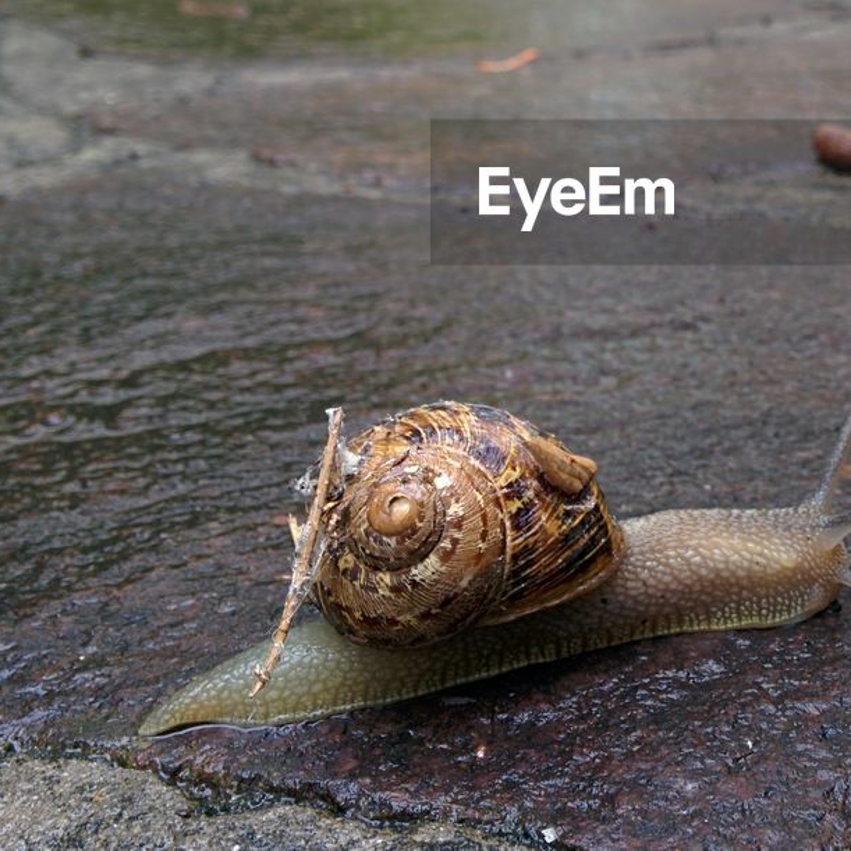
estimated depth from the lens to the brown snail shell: 21.0cm
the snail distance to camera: 21.3cm
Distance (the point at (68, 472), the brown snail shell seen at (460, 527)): 5.6cm
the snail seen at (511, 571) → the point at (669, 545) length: 1.9cm
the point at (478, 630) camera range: 21.4cm
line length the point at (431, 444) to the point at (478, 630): 2.0cm
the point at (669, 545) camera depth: 22.2cm
